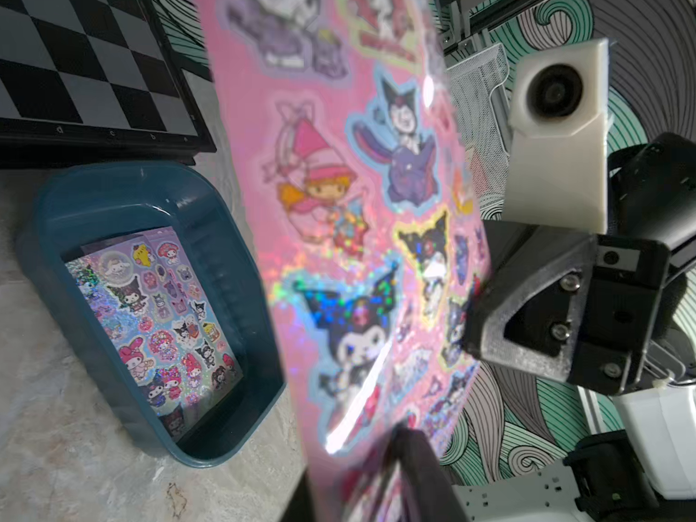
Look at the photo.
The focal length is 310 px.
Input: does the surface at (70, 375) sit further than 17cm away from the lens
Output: yep
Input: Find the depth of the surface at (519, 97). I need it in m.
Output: 0.147
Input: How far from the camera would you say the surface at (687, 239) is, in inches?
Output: 6.9
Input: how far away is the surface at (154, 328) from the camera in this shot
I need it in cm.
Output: 31.3
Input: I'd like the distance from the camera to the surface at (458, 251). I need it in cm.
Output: 9.0
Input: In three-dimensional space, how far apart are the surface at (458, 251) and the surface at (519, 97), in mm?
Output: 106
